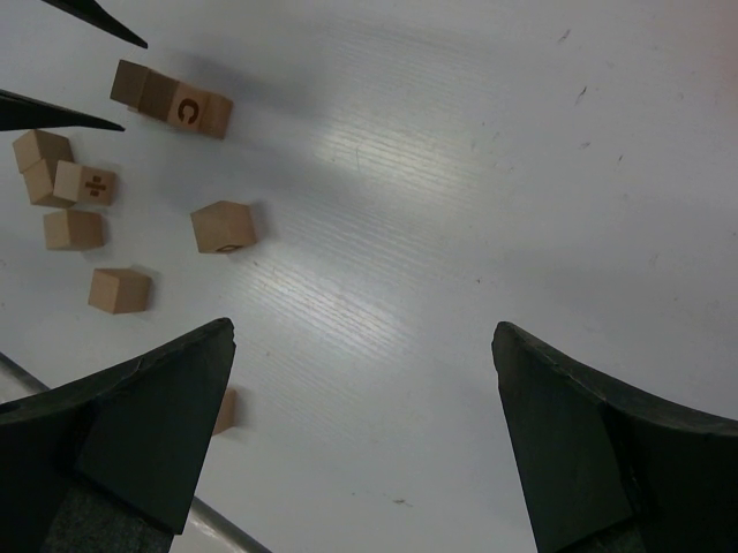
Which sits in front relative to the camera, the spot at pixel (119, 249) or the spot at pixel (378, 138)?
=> the spot at pixel (378, 138)
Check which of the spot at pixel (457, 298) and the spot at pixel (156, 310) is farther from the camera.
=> the spot at pixel (156, 310)
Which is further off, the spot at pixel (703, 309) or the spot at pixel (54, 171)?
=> the spot at pixel (54, 171)
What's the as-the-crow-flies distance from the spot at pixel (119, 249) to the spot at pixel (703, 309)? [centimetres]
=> roughly 42.3 centimetres
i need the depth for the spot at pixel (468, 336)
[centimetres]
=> roughly 28.3 centimetres
